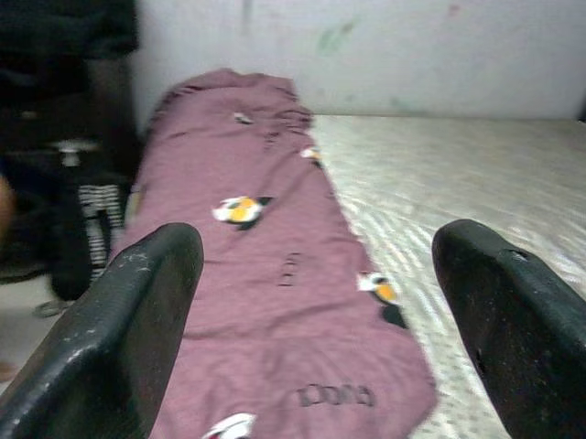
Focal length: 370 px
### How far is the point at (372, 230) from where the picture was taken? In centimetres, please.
77.1 cm

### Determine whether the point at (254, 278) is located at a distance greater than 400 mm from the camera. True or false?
true

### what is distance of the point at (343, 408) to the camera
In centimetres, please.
38.7 cm

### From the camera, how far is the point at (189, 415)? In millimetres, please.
408 mm

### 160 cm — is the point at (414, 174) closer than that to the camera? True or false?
true

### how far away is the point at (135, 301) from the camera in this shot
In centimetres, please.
6.4 cm

